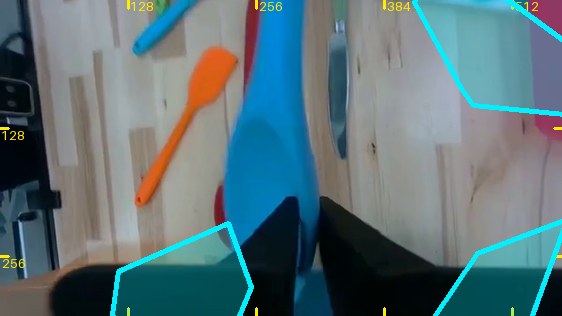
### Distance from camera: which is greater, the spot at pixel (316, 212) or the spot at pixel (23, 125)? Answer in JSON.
{"value": "spot at pixel (23, 125)"}

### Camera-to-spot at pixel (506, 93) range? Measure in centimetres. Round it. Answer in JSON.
{"value_cm": 23}

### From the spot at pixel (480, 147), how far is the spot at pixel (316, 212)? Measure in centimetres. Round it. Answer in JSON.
{"value_cm": 21}

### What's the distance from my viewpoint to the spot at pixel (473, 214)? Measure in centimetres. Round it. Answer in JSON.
{"value_cm": 24}

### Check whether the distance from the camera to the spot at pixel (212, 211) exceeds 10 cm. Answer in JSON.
{"value": true}

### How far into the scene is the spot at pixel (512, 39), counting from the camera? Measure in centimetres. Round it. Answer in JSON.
{"value_cm": 23}

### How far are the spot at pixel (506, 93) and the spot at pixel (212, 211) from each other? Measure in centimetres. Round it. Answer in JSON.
{"value_cm": 30}

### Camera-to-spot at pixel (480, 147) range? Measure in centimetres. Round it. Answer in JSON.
{"value_cm": 24}

